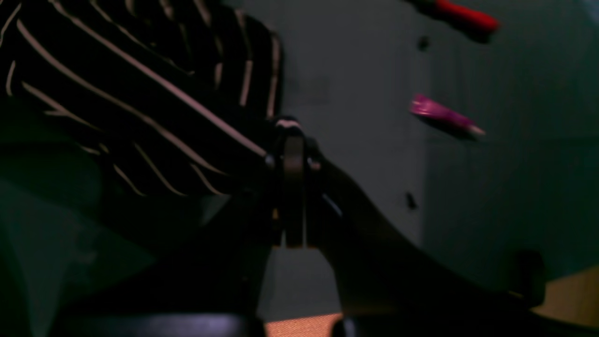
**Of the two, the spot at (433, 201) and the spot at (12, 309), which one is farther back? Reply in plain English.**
Farther: the spot at (433, 201)

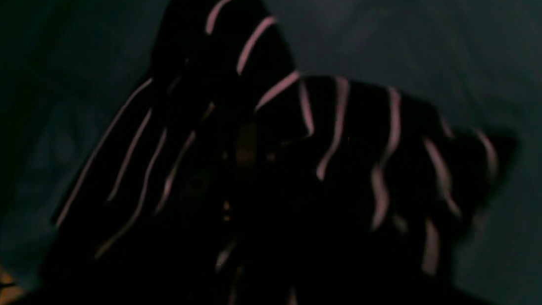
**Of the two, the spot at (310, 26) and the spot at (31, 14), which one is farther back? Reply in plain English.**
Farther: the spot at (31, 14)

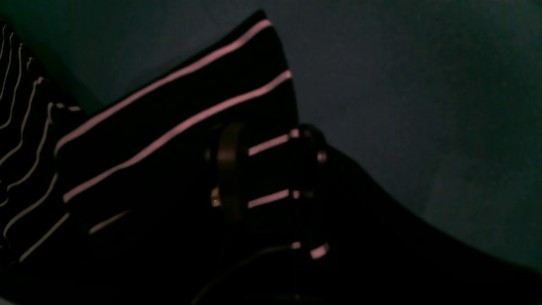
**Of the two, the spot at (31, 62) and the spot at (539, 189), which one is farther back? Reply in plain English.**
Farther: the spot at (31, 62)

